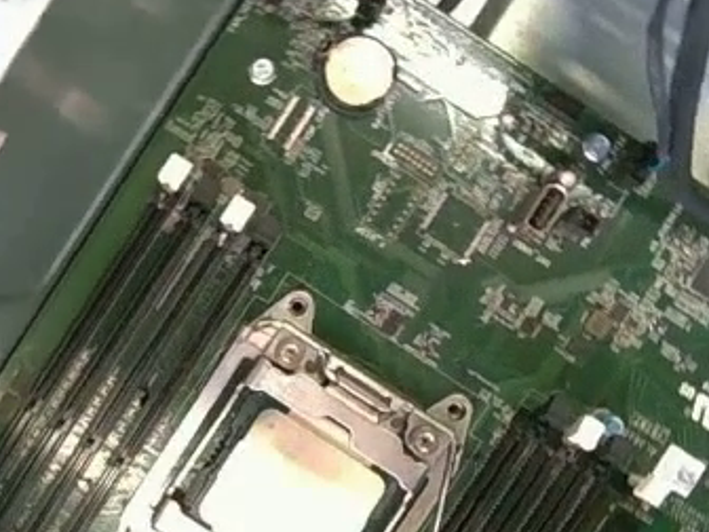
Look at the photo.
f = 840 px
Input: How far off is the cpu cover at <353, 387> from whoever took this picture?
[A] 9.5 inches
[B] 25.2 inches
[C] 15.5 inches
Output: [A] 9.5 inches
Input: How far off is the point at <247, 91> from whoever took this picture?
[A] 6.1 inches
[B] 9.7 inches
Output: [B] 9.7 inches
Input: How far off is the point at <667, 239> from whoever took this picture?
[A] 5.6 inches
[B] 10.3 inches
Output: [B] 10.3 inches
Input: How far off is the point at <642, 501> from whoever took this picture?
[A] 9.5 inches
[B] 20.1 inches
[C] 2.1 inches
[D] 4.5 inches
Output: [A] 9.5 inches
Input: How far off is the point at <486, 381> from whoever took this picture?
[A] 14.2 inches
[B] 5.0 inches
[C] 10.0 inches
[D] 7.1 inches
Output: [C] 10.0 inches
